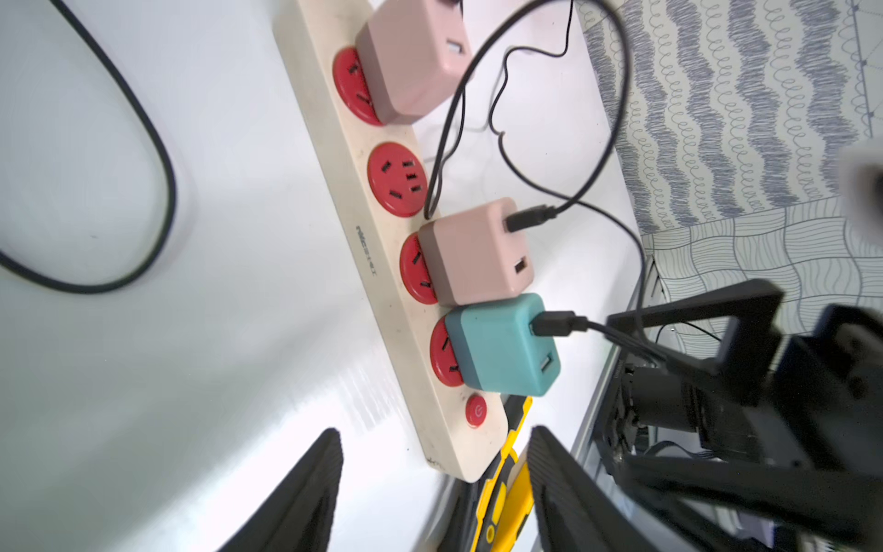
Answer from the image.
I can touch the power strip with my fingertips by moving 53 mm left, 116 mm up and 107 mm forward.
In the gripper's forward direction, the gap from the tips to the teal plug measures 45 mm.
Lining my fingers up with the teal plug takes a sideways move of 32 mm right.
